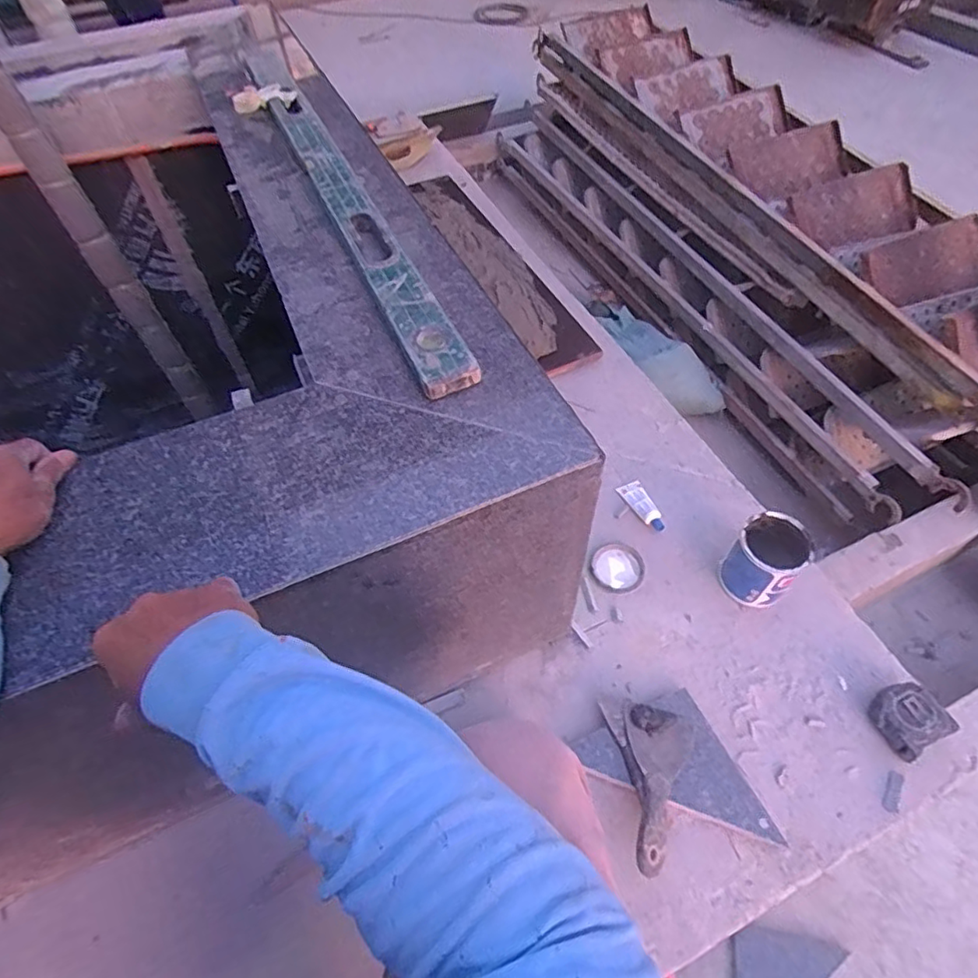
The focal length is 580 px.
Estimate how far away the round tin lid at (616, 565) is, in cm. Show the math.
Edge pixels: (589, 568), (644, 568)
True size ~ 9.2 cm
Size in pixels = 644 - 589 = 55 px
Distance = focal length * true size / size in pixels = 580 * 9.2 / 55 = 97.0 cm
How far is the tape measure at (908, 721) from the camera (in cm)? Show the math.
Edge pixels: (885, 687), (931, 745)
True size ~ 10.1 cm
Size in pixels = sqrt((931 - 885)**2 + (745 - 687)**2) = 74 px
Distance = focal length * true size / size in pixels = 580 * 10.1 / 74 = 79.2 cm
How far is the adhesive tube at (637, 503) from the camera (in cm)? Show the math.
Edge pixels: (626, 484), (659, 532)
True size ~ 10.2 cm
Size in pixels = sqrt((659 - 626)**2 + (532 - 484)**2) = 58 px
Distance = focal length * true size / size in pixels = 580 * 10.2 / 58 = 102.0 cm
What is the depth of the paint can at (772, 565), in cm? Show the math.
Edge pixels: (798, 520), (731, 598)
True size ~ 15.6 cm
Size in pixels = sqrt((798 - 731)**2 + (598 - 520)**2) = 103 px
Distance = focal length * true size / size in pixels = 580 * 15.6 / 103 = 87.8 cm
